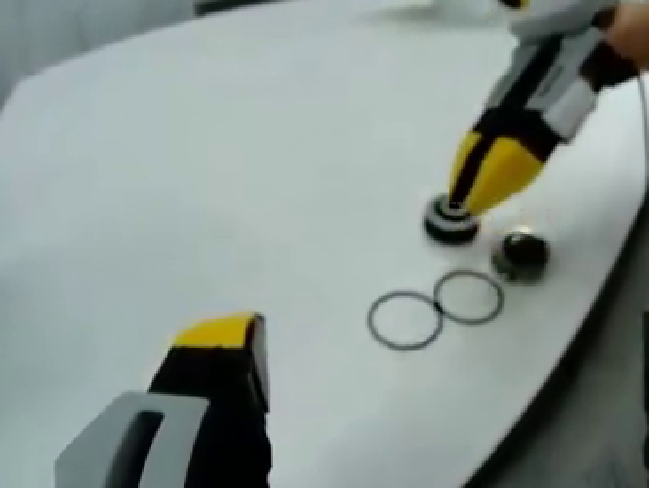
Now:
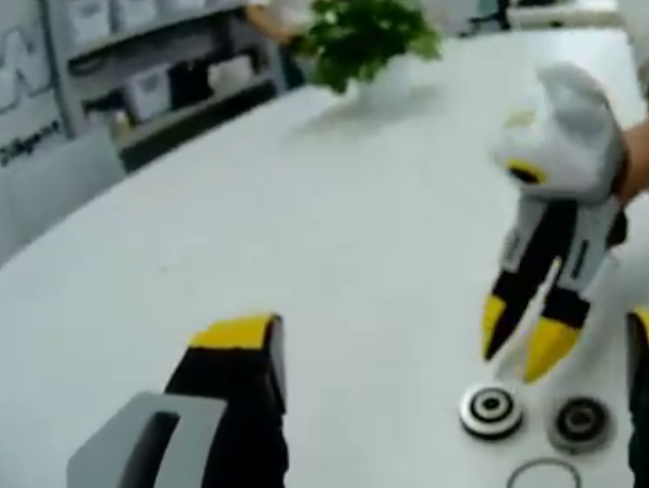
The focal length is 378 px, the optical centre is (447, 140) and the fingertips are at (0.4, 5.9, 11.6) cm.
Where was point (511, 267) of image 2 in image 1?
[495, 104]
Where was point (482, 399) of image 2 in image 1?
[447, 199]
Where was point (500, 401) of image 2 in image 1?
[461, 208]
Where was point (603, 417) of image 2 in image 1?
[547, 256]
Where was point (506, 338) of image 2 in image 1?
[474, 166]
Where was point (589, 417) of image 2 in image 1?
[535, 254]
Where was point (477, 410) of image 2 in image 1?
[440, 205]
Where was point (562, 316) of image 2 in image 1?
[523, 137]
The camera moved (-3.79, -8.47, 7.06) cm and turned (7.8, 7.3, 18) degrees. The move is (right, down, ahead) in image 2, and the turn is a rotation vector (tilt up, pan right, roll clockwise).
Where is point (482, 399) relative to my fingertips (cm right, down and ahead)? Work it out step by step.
In image 1: (447, 199)
Lens distortion: too large to triangulate
Depth: about 20.8 cm
Right of the camera: about 2.3 cm
Down from the camera: about 17.2 cm
Offset = (right, down, depth) - fingertips = (2.3, 17.2, 20.8) - (0.4, 5.9, 11.6) = (1.9, 11.3, 9.2) cm
Between the fingers? no
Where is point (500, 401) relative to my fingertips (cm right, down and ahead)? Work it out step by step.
In image 1: (461, 208)
Lens distortion: too large to triangulate
Depth: about 20.5 cm
Right of the camera: about 3.5 cm
Down from the camera: about 17.3 cm
Offset = (right, down, depth) - fingertips = (3.5, 17.3, 20.5) - (0.4, 5.9, 11.6) = (3.1, 11.4, 8.9) cm
Between the fingers? no
